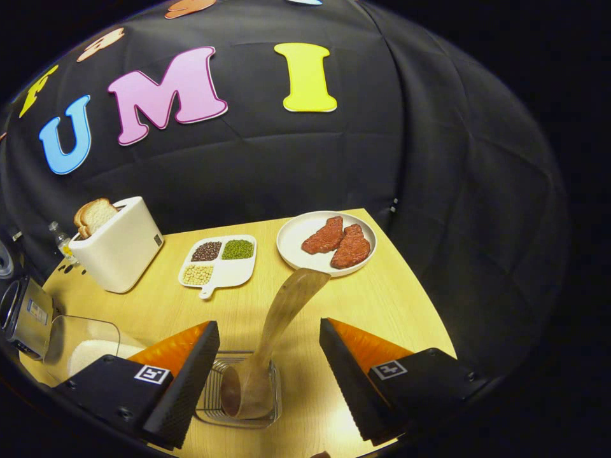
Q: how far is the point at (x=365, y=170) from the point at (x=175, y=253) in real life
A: I get 25.0 inches.
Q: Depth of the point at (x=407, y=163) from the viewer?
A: That's 24.8 inches.
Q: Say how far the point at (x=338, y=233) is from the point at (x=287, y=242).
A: Around 4.2 inches, point to point.
